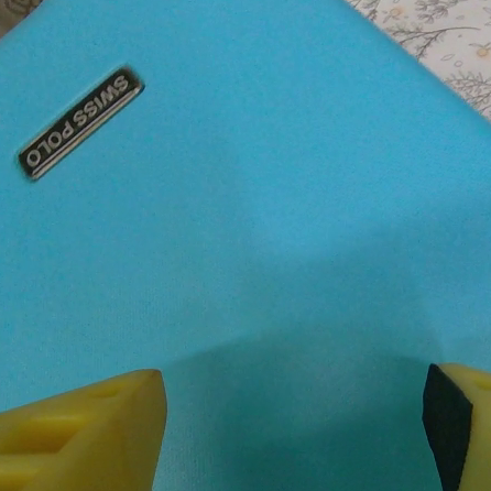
farther from camera (the dark oblong badge at 82,123 vs the luggage at 296,242) = the dark oblong badge
true length of the dark oblong badge at 82,123 = 53 millimeters
estimated 3D distance, the dark oblong badge at 82,123 to the luggage at 296,242 = 91 millimeters
